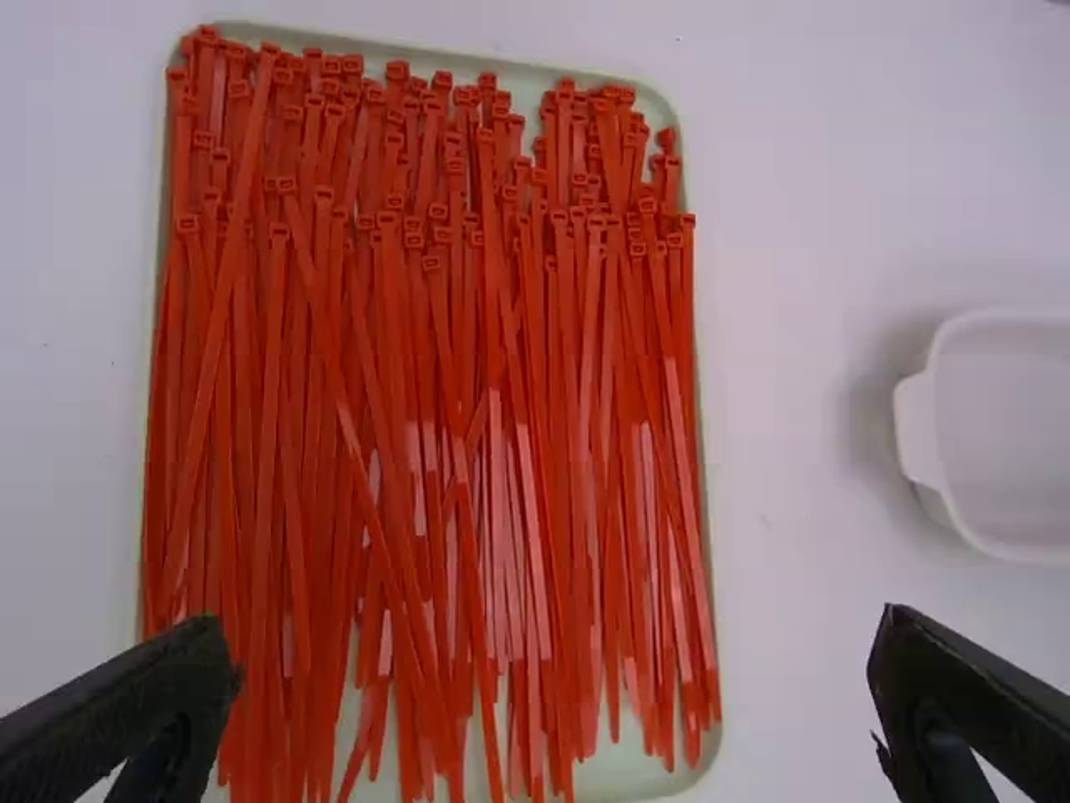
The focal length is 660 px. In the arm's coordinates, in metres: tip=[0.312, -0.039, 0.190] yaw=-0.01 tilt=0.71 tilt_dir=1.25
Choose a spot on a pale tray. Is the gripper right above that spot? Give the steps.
Pale tray: at (696, 756)
Going straight down, the gripper lands at: (433, 582)
Gap right in the image ≈ 0.134 m
Gap up in the image ≈ -0.088 m
Image right, in the arm's axes = (cos(yaw), sin(yaw)) = (cos(-0.01), sin(-0.01)) = (1.000, -0.010)
Image up, in the arm's axes = (-sin(yaw), cos(yaw)) = (0.010, 1.000)
Move = gap right × image right + gap up × image up = 0.134 × (1.000, -0.010) + (-0.088) × (0.010, 1.000) = (0.133, -0.089) m
Goal = tip + move = (0.312, -0.039) + (0.133, -0.089) = (0.445, -0.128) m
Distance to move = √(0.133² + (-0.089)²) = 0.160 m
Lined up (within 0.02 m)? 0.160 ≥ 0.02, so no
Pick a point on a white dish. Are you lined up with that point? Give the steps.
White dish: at (1000, 434)
Going straight down, the gripper lands at: (433, 582)
Gap right in the image ≈ 0.351 m
Gap up in the image ≈ 0.084 m
Image right, in the arm's axes = (cos(yaw), sin(yaw)) = (cos(-0.01), sin(-0.01)) = (1.000, -0.010)
Image up, in the arm's axes = (-sin(yaw), cos(yaw)) = (0.010, 1.000)
Move = gap right × image right + gap up × image up = 0.351 × (1.000, -0.010) + 0.084 × (0.010, 1.000) = (0.352, 0.080) m
Goal = tip + move = (0.312, -0.039) + (0.352, 0.080) = (0.664, 0.041) m
Distance to move = √(0.352² + 0.080²) = 0.361 m
Lined up (within 0.02 m)? 0.361 ≥ 0.02, so no
